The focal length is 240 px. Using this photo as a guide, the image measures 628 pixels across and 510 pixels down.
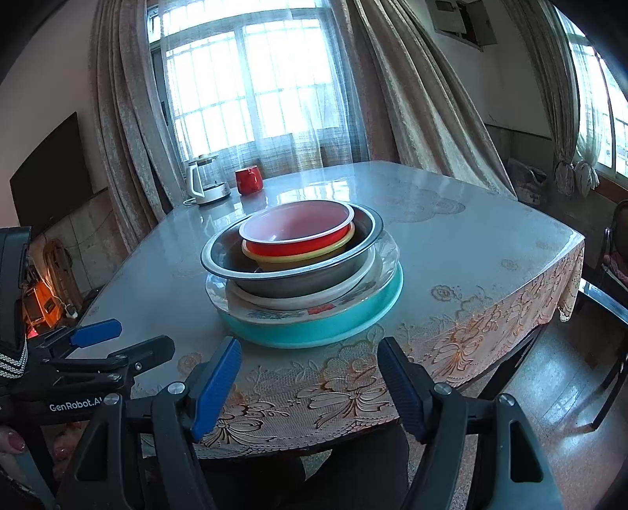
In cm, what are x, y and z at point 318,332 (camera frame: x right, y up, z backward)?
(0.8, -4.5, -18.7)

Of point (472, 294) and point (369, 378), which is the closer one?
point (369, 378)

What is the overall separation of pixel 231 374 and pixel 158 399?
38 mm

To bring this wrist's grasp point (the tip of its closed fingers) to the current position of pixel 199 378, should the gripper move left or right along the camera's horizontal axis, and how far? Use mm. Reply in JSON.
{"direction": "left", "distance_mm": 42}

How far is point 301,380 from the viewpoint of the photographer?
183mm

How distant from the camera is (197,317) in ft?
0.91

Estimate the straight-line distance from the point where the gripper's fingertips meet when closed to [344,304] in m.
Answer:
0.06

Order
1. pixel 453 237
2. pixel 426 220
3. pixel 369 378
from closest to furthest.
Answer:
pixel 369 378 < pixel 453 237 < pixel 426 220

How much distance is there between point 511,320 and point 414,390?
0.20m

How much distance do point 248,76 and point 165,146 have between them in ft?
1.95

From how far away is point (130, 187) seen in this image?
961 millimetres

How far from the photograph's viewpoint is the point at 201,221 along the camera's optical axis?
606 millimetres

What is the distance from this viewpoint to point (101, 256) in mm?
1184

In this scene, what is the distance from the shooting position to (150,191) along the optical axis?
3.051ft

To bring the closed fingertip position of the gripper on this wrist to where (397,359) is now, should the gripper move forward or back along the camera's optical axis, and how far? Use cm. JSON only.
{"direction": "back", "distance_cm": 3.9}

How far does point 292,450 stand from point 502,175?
5.573 feet

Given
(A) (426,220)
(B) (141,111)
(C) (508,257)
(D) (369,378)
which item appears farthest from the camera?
(B) (141,111)

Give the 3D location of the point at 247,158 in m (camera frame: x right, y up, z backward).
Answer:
(-0.316, 0.605, -1.119)

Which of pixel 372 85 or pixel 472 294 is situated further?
pixel 372 85

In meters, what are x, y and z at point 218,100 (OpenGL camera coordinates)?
(-0.556, 1.078, -1.124)

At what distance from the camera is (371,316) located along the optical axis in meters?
0.20

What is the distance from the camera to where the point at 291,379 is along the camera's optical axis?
0.608 feet

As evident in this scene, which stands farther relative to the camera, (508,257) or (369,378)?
(508,257)

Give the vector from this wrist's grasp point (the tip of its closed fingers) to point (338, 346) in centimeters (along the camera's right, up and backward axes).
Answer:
(2.6, -2.7, -7.9)

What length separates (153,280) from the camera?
1.261 ft

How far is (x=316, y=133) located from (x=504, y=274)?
3.765ft

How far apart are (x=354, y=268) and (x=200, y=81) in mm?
1615
